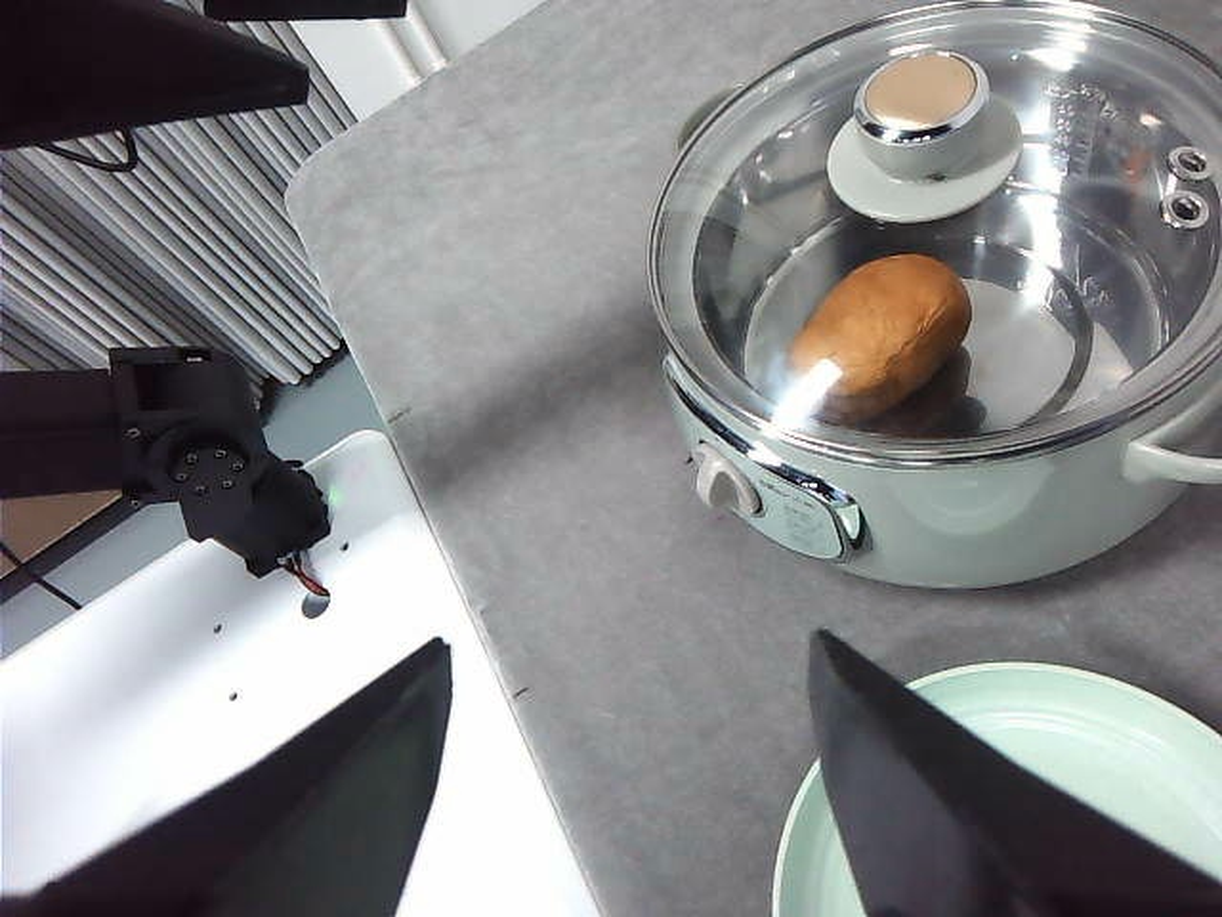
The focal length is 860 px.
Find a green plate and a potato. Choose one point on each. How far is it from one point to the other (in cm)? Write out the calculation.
Green plate: pixel (1104, 740), depth ≈ 35.4 cm
Potato: pixel (892, 319), depth ≈ 37.7 cm
Difference in the image plane ≈ 19.2 cm
Depth difference = 37.7 − 35.4 = 2.3 cm
Distance = √(difference in the image plane² + depth difference²) = √(19.2² + 2.3²) = 19.3 cm
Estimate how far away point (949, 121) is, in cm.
30.3
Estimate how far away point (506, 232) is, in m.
0.645
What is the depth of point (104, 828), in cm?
49.6
